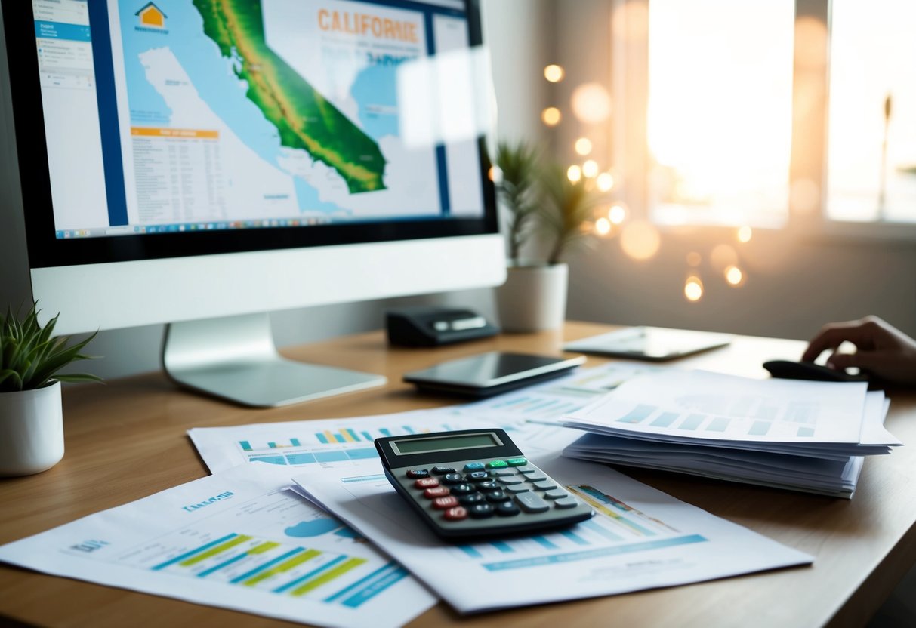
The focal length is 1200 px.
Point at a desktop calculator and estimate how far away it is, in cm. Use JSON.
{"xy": [476, 485], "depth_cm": 78.1}
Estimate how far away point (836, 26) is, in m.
1.619
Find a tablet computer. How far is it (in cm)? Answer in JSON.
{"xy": [491, 374], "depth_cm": 106.9}
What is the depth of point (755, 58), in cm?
172.8
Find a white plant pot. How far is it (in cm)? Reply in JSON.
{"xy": [533, 297], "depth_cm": 137.4}
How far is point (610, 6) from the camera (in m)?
1.806
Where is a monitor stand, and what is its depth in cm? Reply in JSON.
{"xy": [248, 364], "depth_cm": 113.7}
